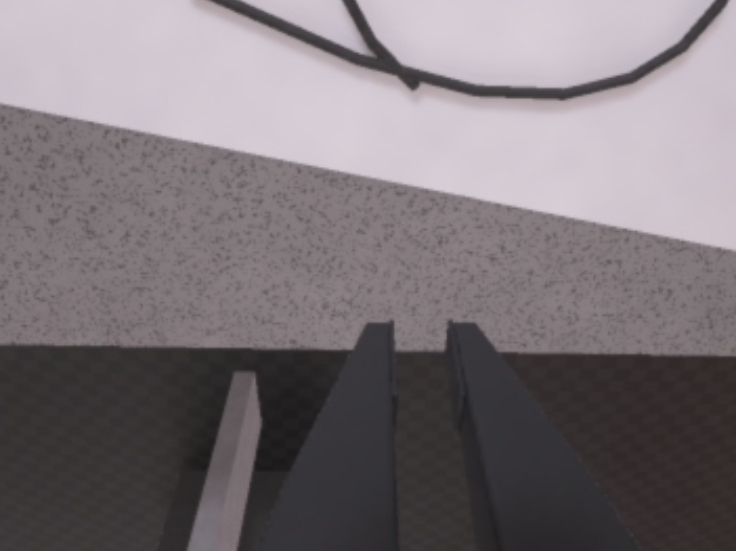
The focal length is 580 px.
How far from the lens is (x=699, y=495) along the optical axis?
7.060ft

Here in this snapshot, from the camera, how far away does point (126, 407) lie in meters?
1.87

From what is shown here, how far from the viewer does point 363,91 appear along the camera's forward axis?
0.984 ft

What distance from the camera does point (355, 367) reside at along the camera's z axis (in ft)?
0.34

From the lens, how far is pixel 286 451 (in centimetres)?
200.6

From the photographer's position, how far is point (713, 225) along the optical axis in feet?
1.15

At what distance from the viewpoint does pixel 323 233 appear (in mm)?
357

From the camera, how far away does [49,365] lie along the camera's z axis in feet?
5.77

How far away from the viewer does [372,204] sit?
34.3 centimetres
